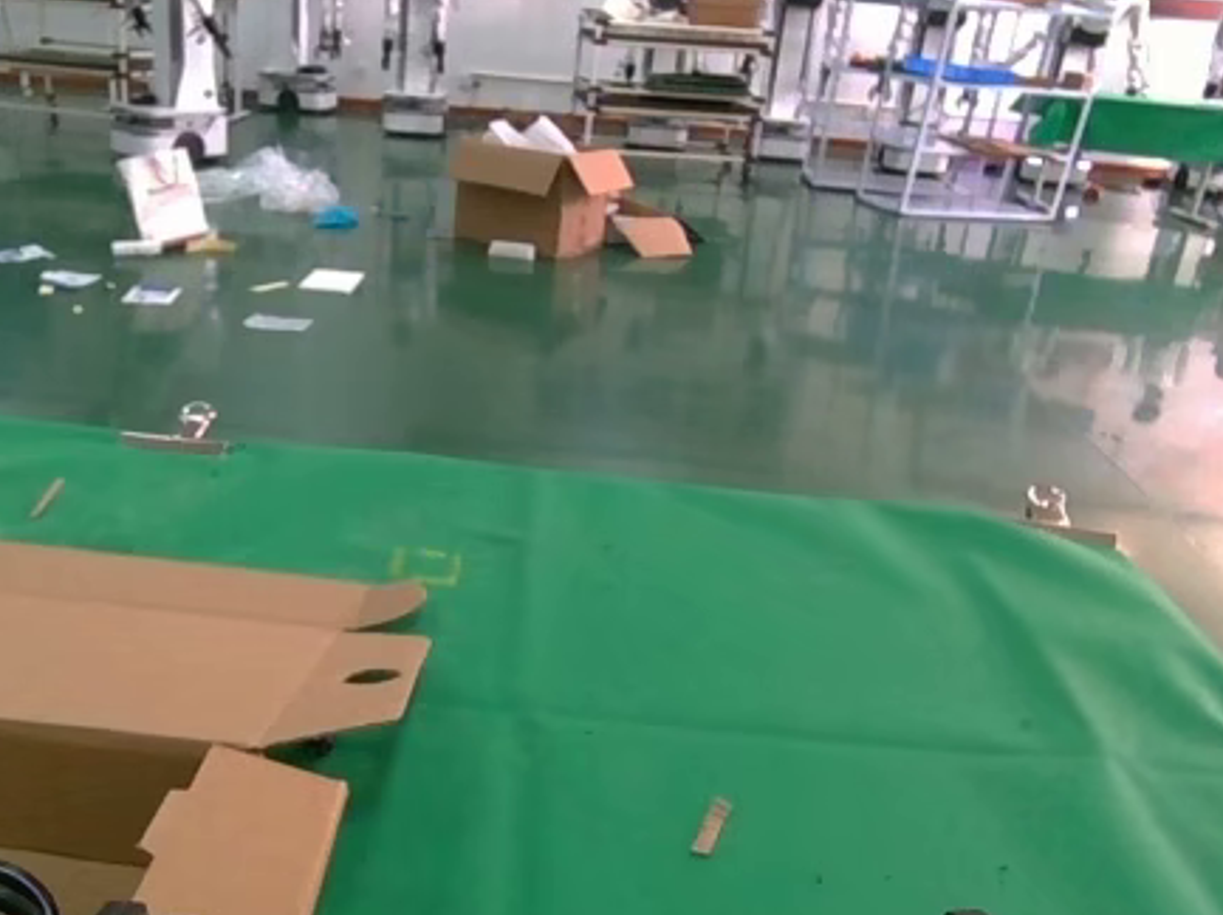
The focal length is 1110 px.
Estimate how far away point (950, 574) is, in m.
0.653
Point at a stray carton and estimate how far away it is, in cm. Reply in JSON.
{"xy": [538, 199], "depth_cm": 405.6}
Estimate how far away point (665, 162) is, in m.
5.833
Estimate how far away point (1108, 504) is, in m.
2.666
